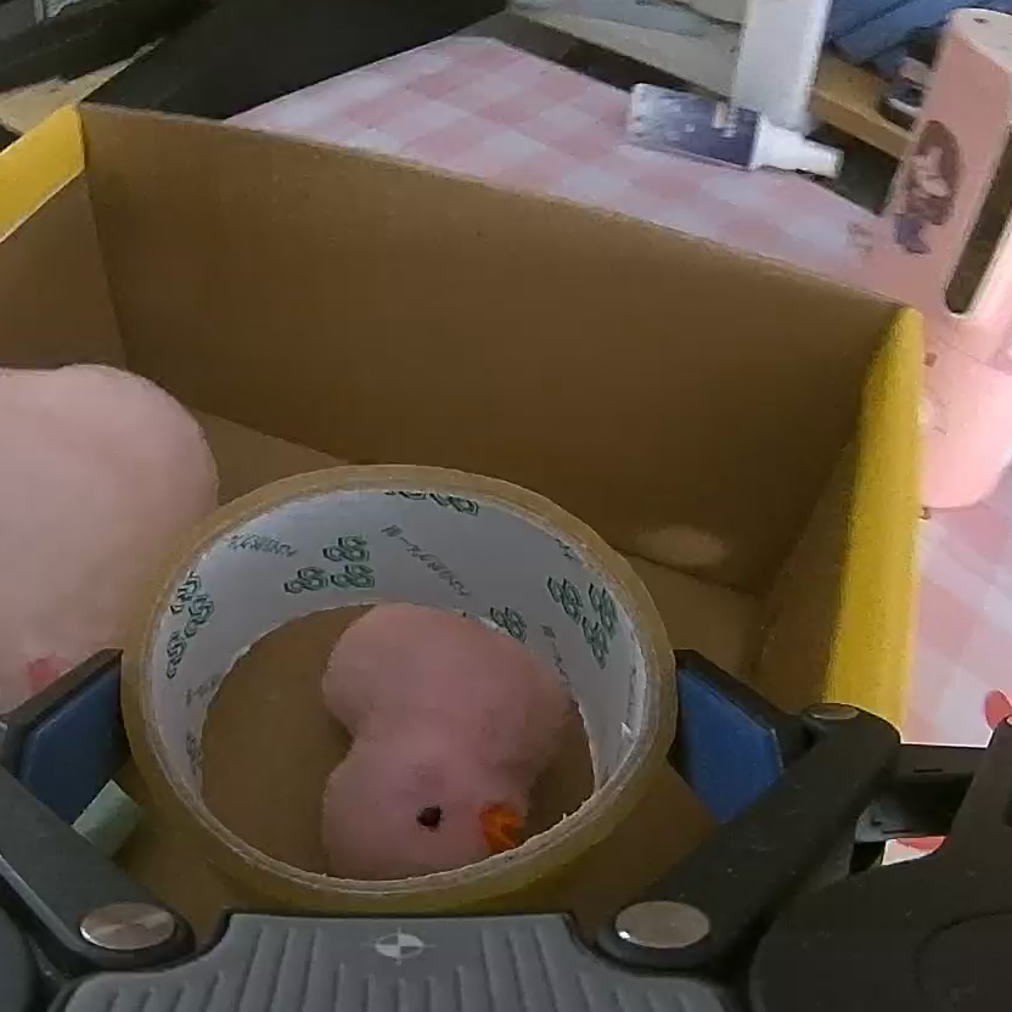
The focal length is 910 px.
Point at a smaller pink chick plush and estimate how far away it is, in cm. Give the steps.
Pixel: (456, 715)
Edge pixels: (353, 741), (559, 740)
Apparent size = √((559 - 353)² + (741 - 740)²) = 206 px
Actual size ≈ 4.6 cm
Depth = focal length × actual size / apparent size = 910 × 4.6 / 206 = 20.3 cm
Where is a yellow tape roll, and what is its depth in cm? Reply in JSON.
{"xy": [354, 535], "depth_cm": 15.4}
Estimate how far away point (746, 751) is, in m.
0.098
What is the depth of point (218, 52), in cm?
47.2
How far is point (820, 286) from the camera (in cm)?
18.4
